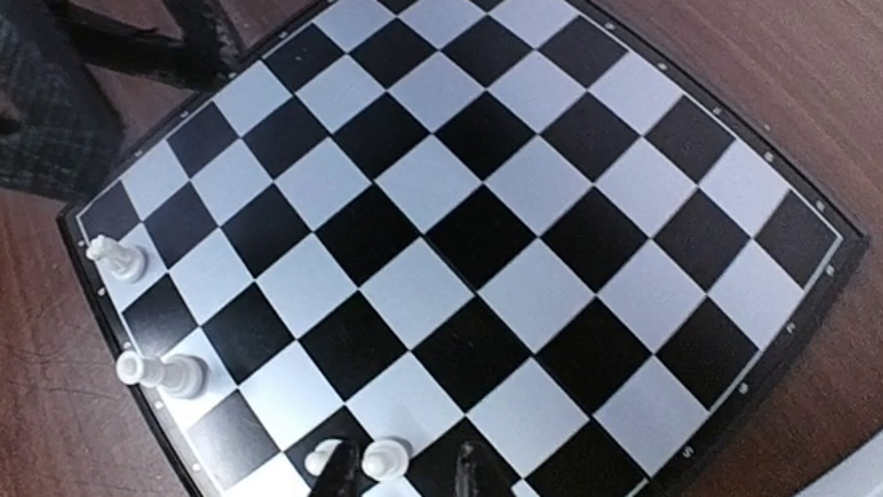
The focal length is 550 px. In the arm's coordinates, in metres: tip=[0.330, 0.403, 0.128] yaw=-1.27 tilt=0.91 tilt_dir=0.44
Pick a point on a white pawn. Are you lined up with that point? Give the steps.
White pawn: at (127, 262)
Where the gripper would land, going straight down: (457, 454)
Error right in the image ≈ -0.140 m
Error up in the image ≈ 0.075 m
Image right, in the arm's axes = (cos(yaw), sin(yaw)) = (cos(-1.27), sin(-1.27)) = (0.296, -0.955)
Image up, in the arm's axes = (-sin(yaw), cos(yaw)) = (0.955, 0.296)
Move = error right · image right + error up · image up = -0.140 · (0.296, -0.955) + 0.075 · (0.955, 0.296) = (0.030, 0.156) m
New position = tip + move = (0.330, 0.403) + (0.030, 0.156) = (0.360, 0.559) m
Length of the move = √(0.030² + 0.156²) = 0.159 m
Lined up (within 0.02 m)? 0.159 ≥ 0.02, so no
